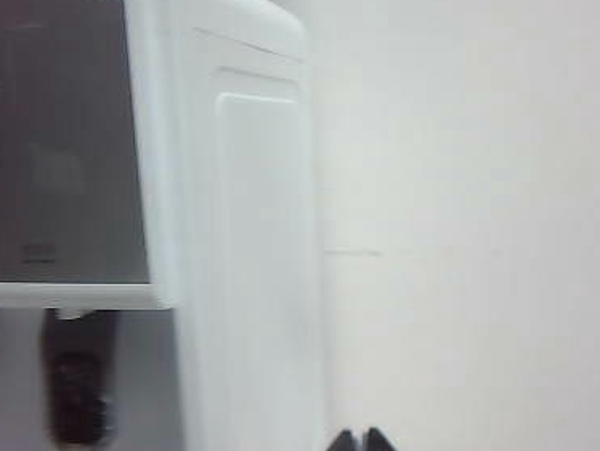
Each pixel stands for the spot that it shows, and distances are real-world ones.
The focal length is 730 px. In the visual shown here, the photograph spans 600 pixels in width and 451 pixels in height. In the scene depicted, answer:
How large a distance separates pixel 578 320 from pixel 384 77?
0.24 meters

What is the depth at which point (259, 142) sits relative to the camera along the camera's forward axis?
464 mm

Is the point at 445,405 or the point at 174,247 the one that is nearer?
the point at 174,247

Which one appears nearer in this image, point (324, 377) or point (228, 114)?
point (228, 114)

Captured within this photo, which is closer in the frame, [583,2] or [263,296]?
[263,296]

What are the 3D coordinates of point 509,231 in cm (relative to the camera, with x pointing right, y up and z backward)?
(16.5, -0.5, -56.5)

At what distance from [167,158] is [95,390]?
5.29 inches

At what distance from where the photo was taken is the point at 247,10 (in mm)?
450

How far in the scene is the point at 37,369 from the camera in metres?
0.44

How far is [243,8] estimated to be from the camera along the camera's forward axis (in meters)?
0.44

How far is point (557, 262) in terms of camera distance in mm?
558

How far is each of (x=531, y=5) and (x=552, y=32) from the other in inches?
1.00

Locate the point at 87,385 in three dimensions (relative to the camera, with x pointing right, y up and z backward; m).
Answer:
(-0.113, -0.086, -0.396)

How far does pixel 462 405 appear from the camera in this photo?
0.59 meters

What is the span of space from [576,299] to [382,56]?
0.24 m

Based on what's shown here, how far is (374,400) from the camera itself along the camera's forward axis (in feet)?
2.02

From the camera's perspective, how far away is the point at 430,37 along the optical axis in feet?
1.85

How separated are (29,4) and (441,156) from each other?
32.5 cm

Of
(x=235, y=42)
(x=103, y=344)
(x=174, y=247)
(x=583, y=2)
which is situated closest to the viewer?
(x=174, y=247)

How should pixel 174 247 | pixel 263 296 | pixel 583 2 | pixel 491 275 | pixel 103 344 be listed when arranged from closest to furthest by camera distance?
pixel 174 247 → pixel 103 344 → pixel 263 296 → pixel 583 2 → pixel 491 275

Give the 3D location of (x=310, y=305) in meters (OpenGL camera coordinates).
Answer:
(0.008, -0.062, -0.562)

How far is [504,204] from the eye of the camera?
563mm

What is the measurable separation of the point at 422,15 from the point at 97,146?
30.7cm
